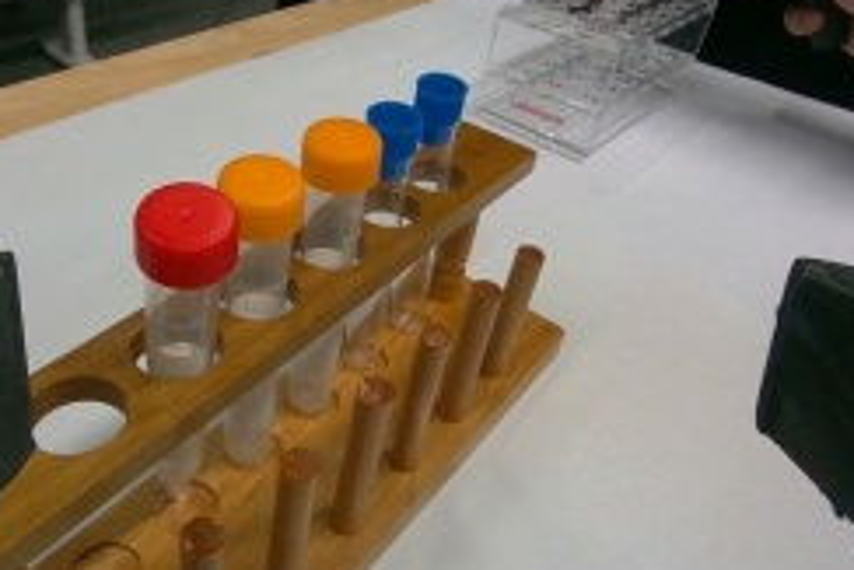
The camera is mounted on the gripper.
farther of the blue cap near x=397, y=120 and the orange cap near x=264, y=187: The blue cap.
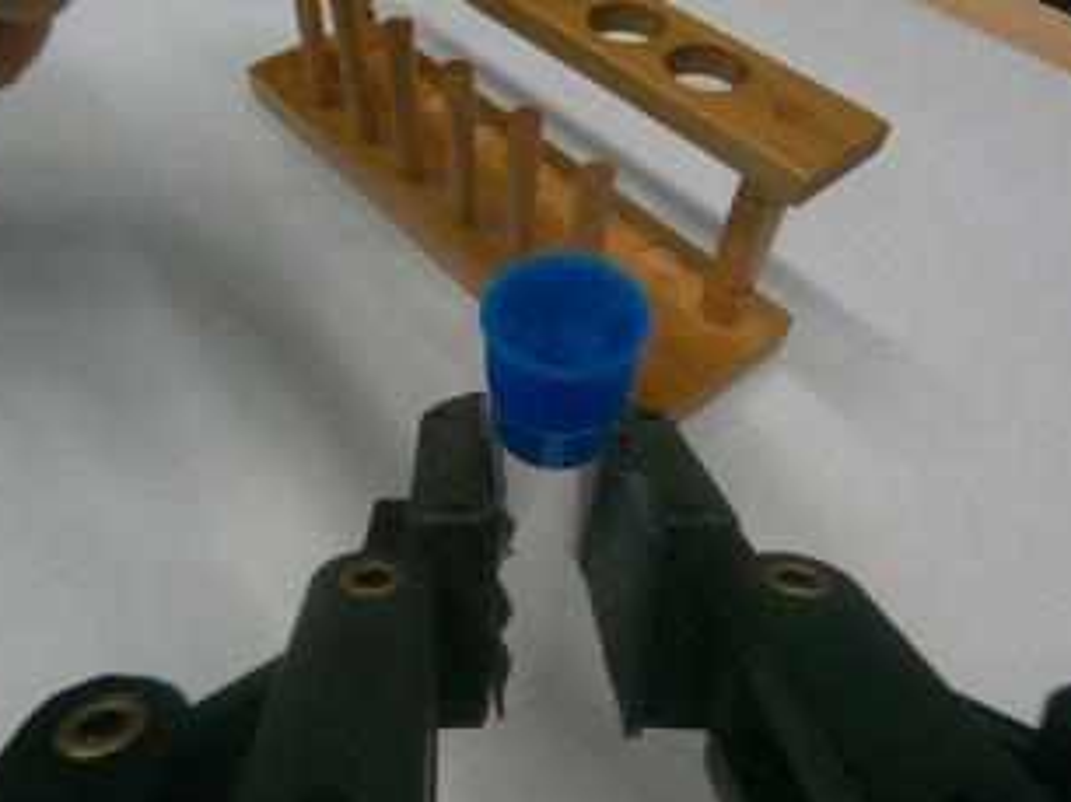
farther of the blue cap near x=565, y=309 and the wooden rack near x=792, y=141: The wooden rack.
